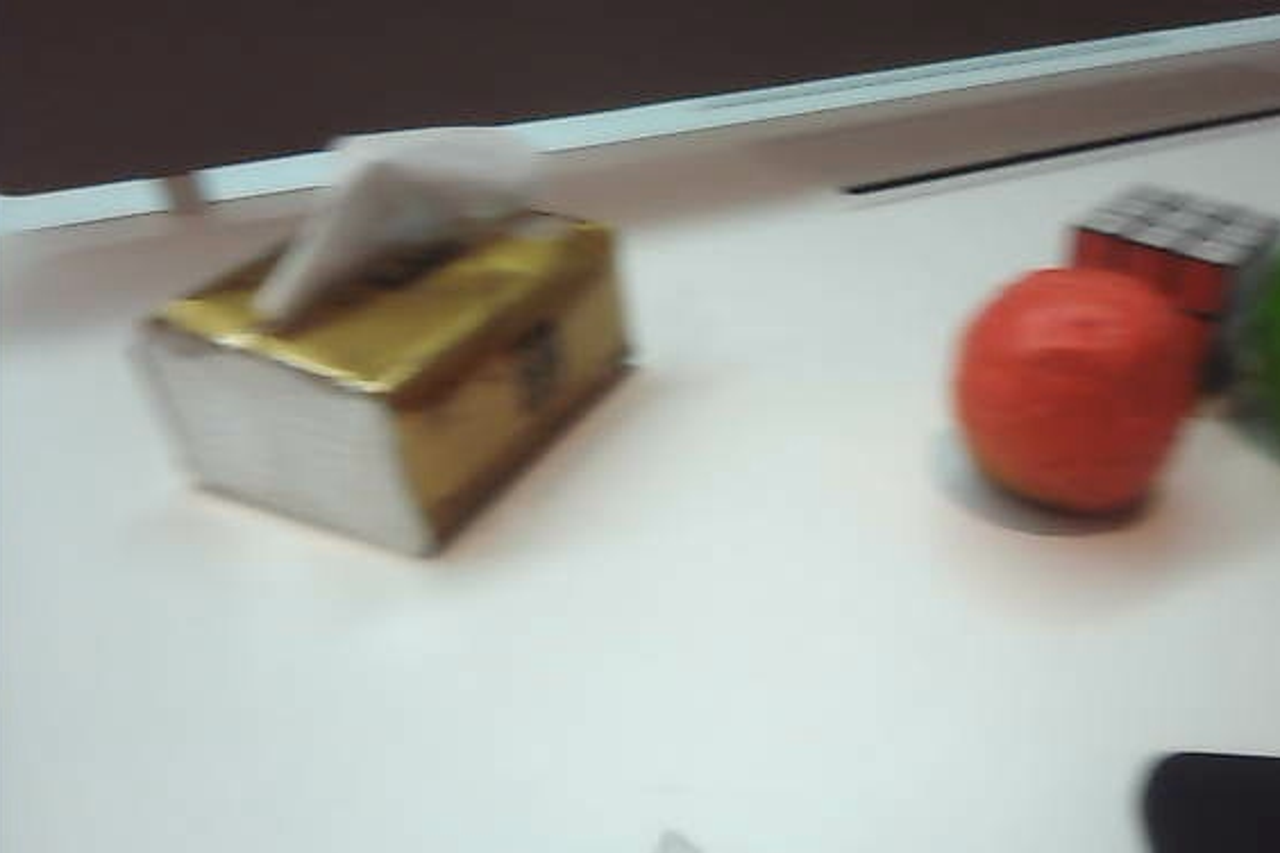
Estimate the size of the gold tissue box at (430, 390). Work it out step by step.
True size ≈ 15.3 cm
Edges: (173, 432), (621, 360)
Apparent size = √((621 − 173)² + (432 − 360)²) = 454 px
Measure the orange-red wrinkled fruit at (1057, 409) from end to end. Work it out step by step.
True size ≈ 7.0 cm
Edges: (1016, 492), (1125, 275)
Apparent size = √((1125 − 1016)² + (492 − 275)²) = 243 px
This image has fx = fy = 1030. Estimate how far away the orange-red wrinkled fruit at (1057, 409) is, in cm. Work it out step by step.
Depth = focal length × true size / apparent size = 1030 × 7.0 / 243 = 29.7 cm
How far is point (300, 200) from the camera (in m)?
0.55
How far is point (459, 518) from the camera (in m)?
0.33
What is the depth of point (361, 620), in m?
0.30
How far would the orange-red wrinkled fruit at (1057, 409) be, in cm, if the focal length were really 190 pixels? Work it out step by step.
Depth = focal length × true size / apparent size = 190 × 7.0 / 243 = 5.5 cm
